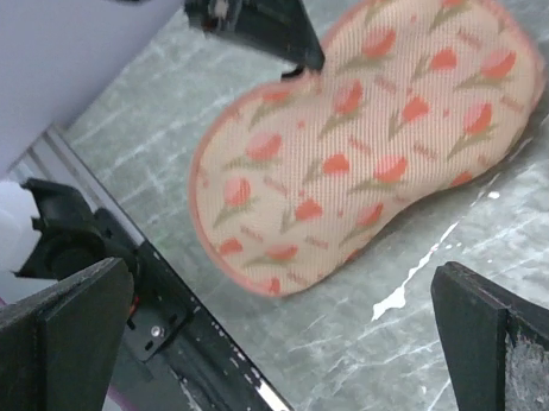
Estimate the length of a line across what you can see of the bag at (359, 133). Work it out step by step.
True size ≈ 31.8 cm
Opposite edges: (204, 247), (514, 20)
Size in the image = √((514 - 204)² + (247 - 20)²) = 384 px
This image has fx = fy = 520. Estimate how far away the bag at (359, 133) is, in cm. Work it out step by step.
Distance from the camera = focal length × true size / size in the image = 520 × 31.8 / 384 = 43.1 cm
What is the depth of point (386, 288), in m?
0.451
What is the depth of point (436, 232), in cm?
45.2
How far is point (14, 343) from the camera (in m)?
0.089
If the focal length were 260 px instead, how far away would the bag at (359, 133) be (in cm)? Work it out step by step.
Distance from the camera = focal length × true size / size in the image = 260 × 31.8 / 384 = 21.5 cm
